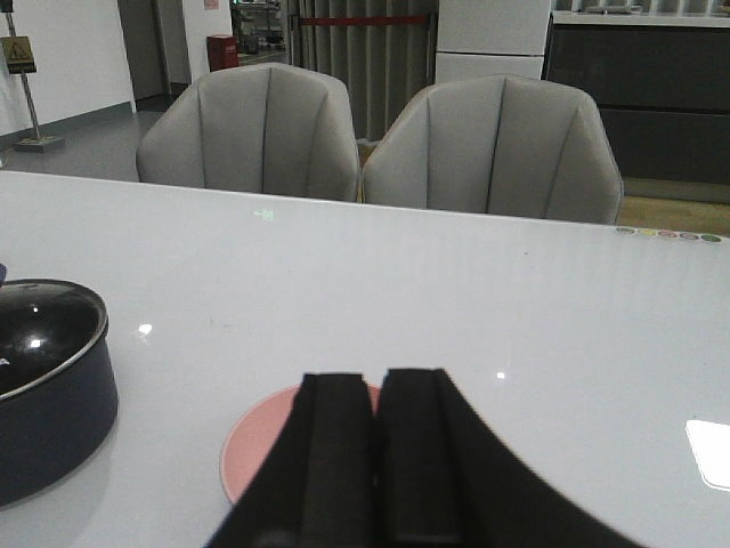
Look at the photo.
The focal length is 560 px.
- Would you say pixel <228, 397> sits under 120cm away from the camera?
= Yes
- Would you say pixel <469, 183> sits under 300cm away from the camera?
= Yes
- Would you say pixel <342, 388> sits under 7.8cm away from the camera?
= No
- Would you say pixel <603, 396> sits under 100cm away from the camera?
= Yes
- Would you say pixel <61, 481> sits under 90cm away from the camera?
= Yes
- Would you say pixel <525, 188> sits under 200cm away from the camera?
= Yes
